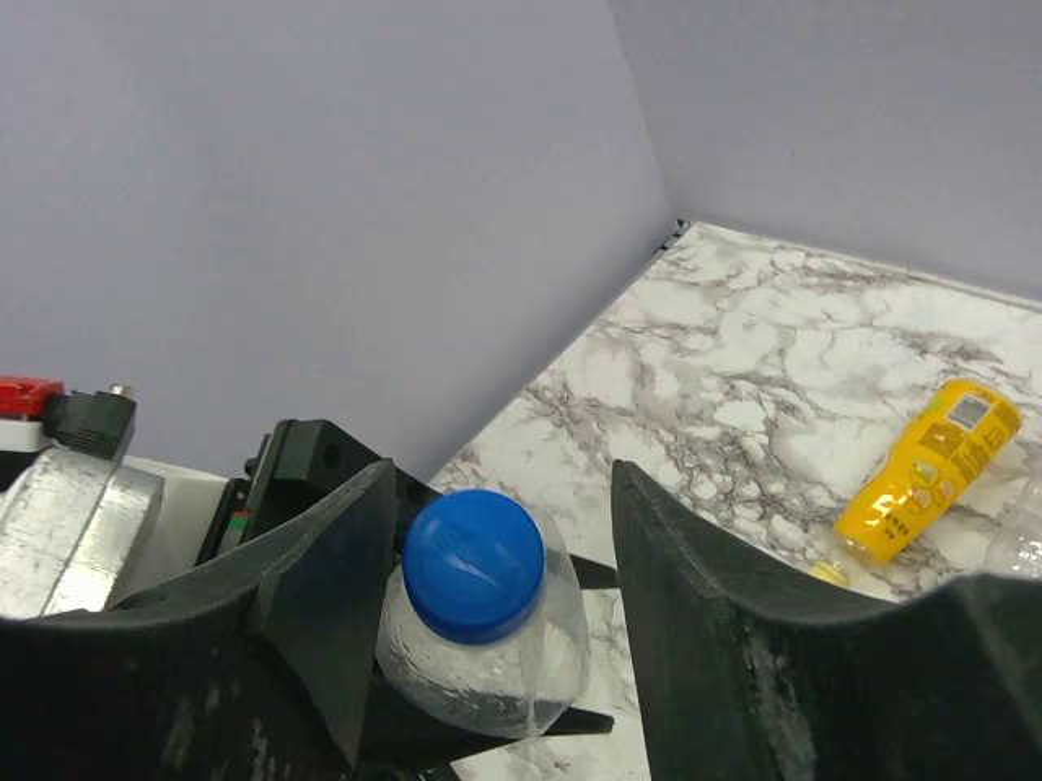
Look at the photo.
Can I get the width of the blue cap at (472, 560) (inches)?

around 1.1 inches

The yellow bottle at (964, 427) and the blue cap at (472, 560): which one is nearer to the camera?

the blue cap

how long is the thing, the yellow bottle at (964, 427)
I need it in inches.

around 7.0 inches

